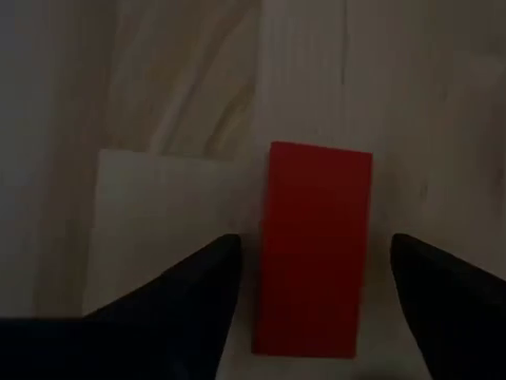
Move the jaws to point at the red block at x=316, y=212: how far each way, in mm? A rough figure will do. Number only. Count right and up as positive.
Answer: [-2, +21]
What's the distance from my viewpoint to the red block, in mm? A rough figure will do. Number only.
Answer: 87
